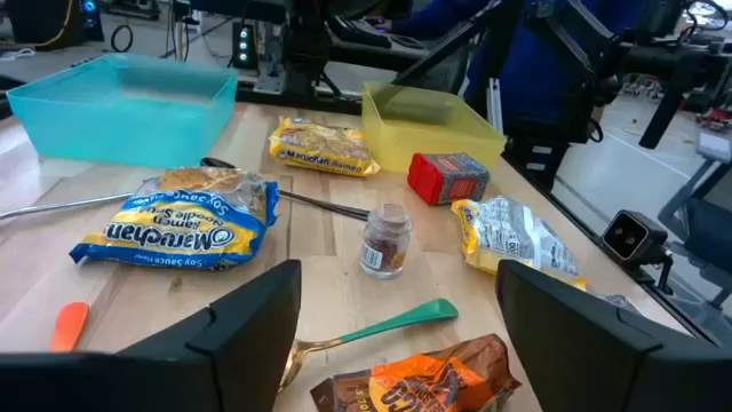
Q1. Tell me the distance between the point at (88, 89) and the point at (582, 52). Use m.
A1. 0.816 meters

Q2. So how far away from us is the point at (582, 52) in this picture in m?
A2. 0.691 meters

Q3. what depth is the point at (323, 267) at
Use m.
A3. 0.328 meters

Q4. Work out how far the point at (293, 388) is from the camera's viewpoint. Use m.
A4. 0.227 meters

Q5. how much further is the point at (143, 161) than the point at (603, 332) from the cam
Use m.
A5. 0.349 meters

